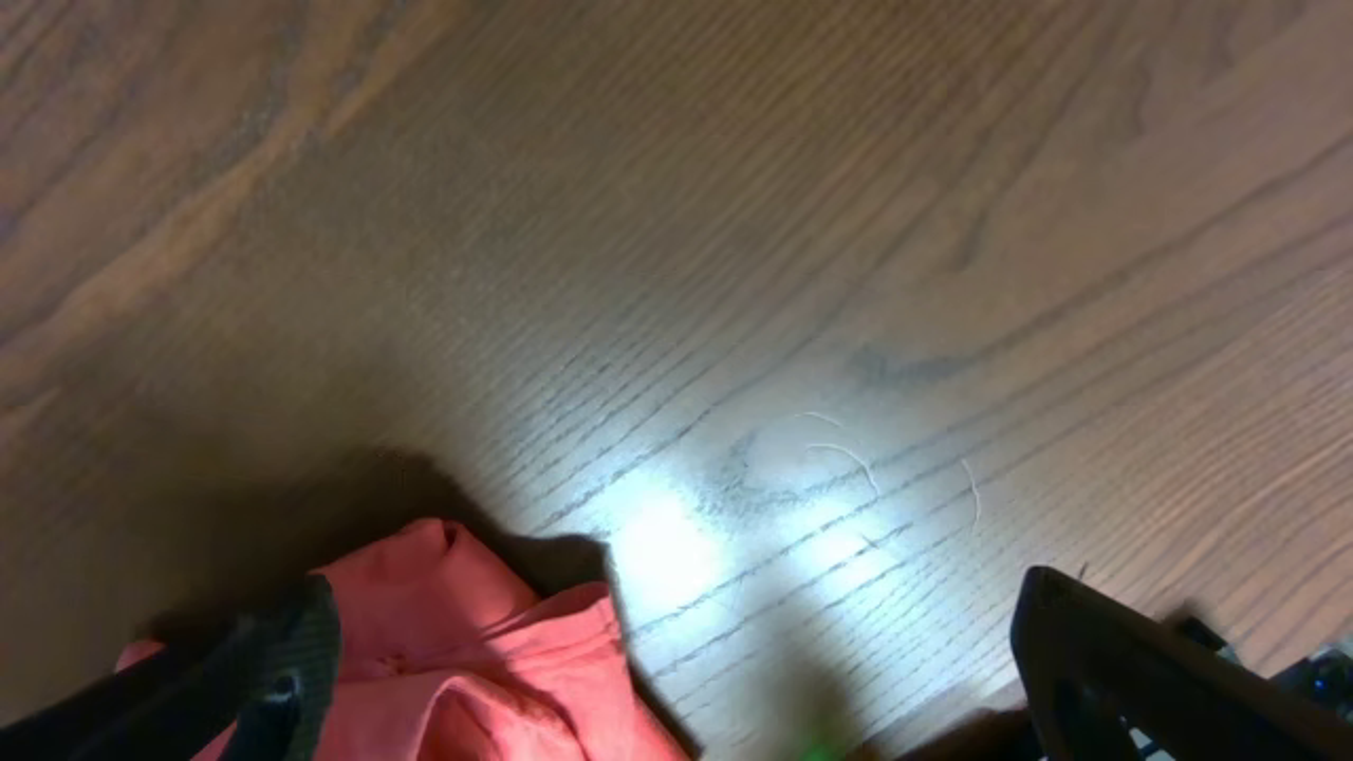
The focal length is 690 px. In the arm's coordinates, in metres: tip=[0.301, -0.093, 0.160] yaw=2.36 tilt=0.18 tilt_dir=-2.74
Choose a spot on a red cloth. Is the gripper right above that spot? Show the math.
Red cloth: at (480, 673)
Where the gripper would land: (641, 352)
Gap right in the image ~ -0.063 m
Gap up in the image ~ -0.121 m
Image right, in the arm's axes = (cos(yaw), sin(yaw)) = (cos(2.36), sin(2.36)) = (-0.710, 0.704)
Image up, in the arm's axes = (-sin(yaw), cos(yaw)) = (-0.704, -0.710)
Move = gap right * image right + gap up * image up = -0.063 * (-0.710, 0.704) + (-0.121) * (-0.704, -0.710) = (0.130, 0.042) m
Goal = tip + move = (0.301, -0.093) + (0.130, 0.042) = (0.431, -0.051) m
Distance to move = sqrt(0.130**2 + 0.042**2) = 0.137 m
Lined up (within 0.02 m)? 0.137 >= 0.02, so no
